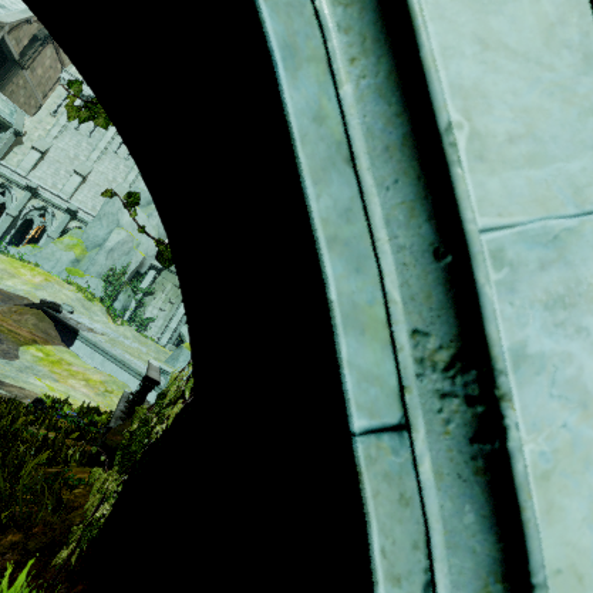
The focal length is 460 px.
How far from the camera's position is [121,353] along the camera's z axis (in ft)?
61.9

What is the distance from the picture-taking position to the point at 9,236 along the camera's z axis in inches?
1342

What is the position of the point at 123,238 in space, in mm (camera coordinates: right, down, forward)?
(-12783, -4422, 33422)

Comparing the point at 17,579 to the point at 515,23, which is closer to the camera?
the point at 515,23

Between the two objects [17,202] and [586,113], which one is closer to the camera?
[586,113]

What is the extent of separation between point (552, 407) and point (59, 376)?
16.4 m

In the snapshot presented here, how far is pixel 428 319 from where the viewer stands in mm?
581

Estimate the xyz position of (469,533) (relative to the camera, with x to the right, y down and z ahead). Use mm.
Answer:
(214, 289, 582)

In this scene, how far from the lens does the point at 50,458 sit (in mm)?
6146

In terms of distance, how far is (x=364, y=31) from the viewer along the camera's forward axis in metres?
0.57

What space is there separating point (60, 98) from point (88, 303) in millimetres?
17974

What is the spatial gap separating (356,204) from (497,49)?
0.26 m

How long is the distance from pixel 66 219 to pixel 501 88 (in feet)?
128

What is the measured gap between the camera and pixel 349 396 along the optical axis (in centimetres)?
60

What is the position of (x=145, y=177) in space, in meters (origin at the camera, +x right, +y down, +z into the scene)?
(-1.19, -0.96, 3.54)

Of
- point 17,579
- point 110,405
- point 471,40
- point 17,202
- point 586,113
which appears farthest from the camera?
point 17,202

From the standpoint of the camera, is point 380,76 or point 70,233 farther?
point 70,233

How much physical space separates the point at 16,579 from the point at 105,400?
1136 centimetres

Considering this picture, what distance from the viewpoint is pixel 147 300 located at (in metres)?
36.3

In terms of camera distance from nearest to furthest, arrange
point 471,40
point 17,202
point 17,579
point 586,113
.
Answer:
point 471,40 < point 586,113 < point 17,579 < point 17,202

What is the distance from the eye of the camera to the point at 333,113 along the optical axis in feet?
1.94

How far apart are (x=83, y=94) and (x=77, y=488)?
3842 centimetres

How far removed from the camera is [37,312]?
19538 millimetres
